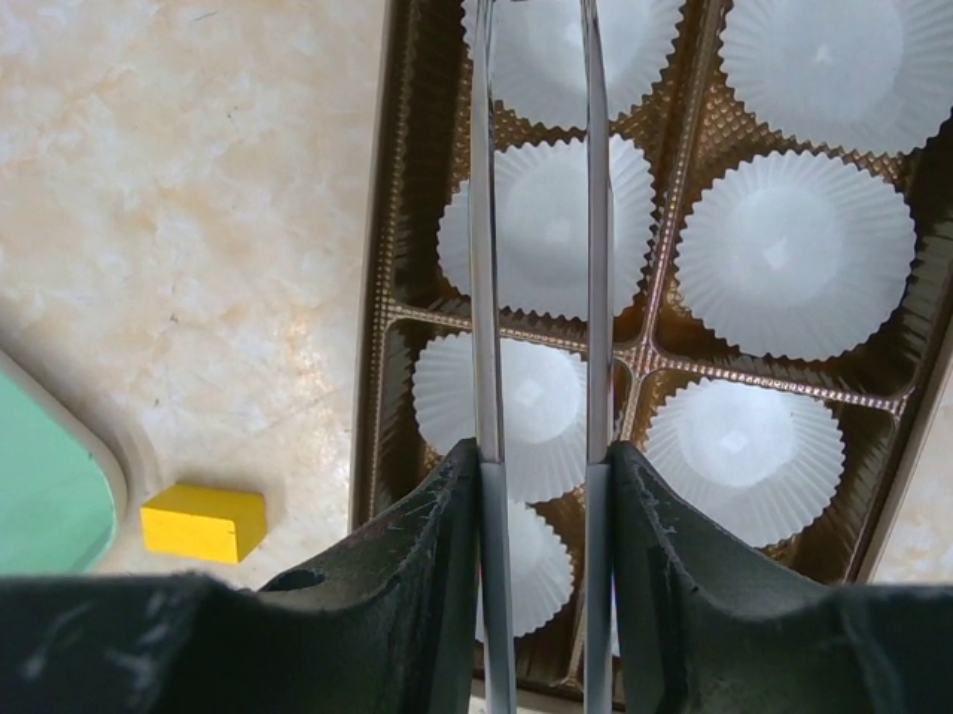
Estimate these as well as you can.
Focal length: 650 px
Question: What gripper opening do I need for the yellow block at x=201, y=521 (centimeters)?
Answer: 3.4 cm

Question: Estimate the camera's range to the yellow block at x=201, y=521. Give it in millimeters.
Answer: 306 mm

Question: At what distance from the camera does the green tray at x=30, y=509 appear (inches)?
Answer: 13.6 in

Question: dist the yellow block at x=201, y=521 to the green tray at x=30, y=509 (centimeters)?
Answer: 12.2 cm

